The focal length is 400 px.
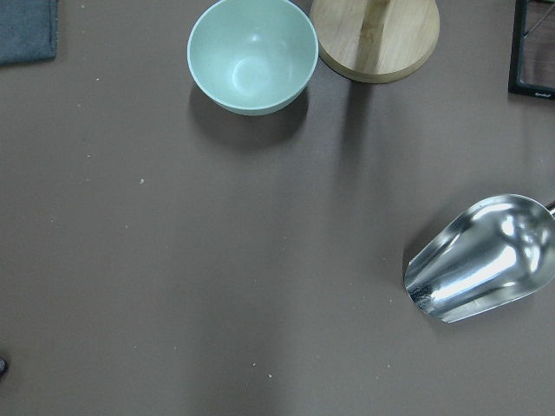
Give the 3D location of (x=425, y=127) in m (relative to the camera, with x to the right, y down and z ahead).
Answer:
(0.164, -0.088, 0.447)

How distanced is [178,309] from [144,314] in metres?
0.035

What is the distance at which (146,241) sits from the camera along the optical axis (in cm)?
43.2

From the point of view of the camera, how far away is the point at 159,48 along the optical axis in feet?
1.567

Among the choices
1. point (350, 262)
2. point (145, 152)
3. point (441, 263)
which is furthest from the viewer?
point (145, 152)

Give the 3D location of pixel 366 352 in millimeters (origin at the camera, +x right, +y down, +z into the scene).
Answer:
(88, 146, 402)

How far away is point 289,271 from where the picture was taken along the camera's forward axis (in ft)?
1.379

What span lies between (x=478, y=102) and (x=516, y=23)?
112 millimetres

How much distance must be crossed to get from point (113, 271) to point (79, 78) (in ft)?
0.767

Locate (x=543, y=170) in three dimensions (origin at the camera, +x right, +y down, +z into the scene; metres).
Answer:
(0.287, -0.039, 0.433)

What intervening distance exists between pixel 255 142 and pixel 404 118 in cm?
17.0

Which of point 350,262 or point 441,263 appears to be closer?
point 441,263

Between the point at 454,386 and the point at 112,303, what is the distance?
35.6cm

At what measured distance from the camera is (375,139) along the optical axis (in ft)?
1.464

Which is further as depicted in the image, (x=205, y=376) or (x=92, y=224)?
(x=92, y=224)

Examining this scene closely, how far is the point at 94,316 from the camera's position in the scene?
0.417 metres

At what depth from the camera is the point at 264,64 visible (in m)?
0.457

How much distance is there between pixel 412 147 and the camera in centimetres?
44.3

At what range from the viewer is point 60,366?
1.340 ft

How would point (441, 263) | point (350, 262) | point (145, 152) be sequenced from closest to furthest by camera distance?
1. point (441, 263)
2. point (350, 262)
3. point (145, 152)

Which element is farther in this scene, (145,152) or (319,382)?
(145,152)

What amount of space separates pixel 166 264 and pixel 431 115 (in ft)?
1.098

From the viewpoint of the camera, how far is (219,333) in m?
0.410
